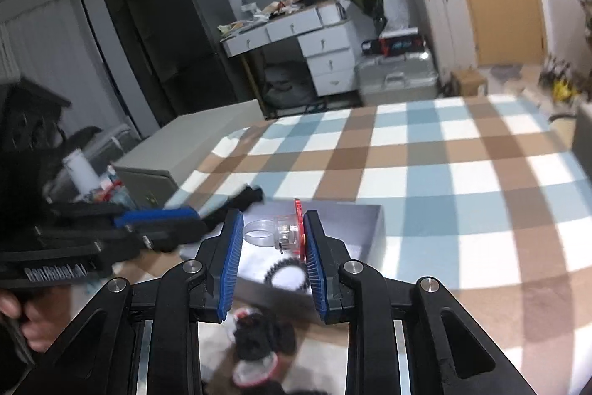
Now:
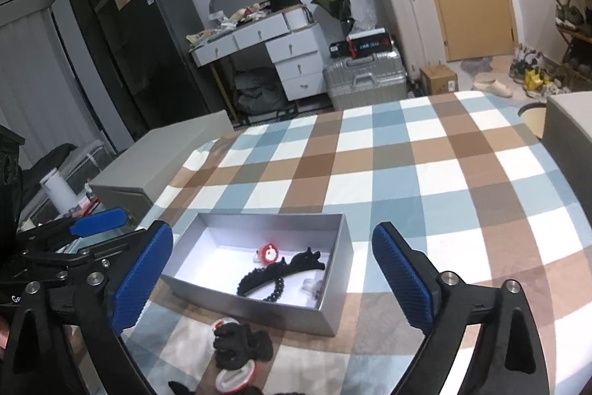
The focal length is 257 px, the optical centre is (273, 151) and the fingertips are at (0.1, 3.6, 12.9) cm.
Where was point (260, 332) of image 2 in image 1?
[285, 323]
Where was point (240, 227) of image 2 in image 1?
[271, 215]
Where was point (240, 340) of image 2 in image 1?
[264, 331]
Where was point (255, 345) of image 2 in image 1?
[280, 337]
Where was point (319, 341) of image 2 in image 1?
[345, 337]
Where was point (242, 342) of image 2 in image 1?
[267, 334]
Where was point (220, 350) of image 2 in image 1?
[241, 341]
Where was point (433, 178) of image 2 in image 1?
[466, 178]
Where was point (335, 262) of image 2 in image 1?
[371, 255]
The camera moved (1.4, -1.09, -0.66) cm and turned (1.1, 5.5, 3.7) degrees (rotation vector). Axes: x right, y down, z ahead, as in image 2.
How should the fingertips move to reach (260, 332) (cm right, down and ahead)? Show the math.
Match in image 1: (285, 323)
Lens distortion: too large to triangulate
Estimated depth ≈ 18.0 cm
Right of the camera ≈ -1.2 cm
Down from the camera ≈ 15.5 cm
From the fingertips = (right, down, depth) - fingertips = (-1.2, 15.5, 18.0) - (0.1, 3.6, 12.9) = (-1.3, 11.9, 5.1) cm
Between the fingers? no
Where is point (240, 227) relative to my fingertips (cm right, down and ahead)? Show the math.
Match in image 1: (271, 215)
Lens distortion: too large to triangulate
Estimated depth ≈ 28.3 cm
Right of the camera ≈ -3.8 cm
Down from the camera ≈ 8.7 cm
From the fingertips = (right, down, depth) - fingertips = (-3.8, 8.7, 28.3) - (0.1, 3.6, 12.9) = (-3.9, 5.1, 15.4) cm
Between the fingers? no
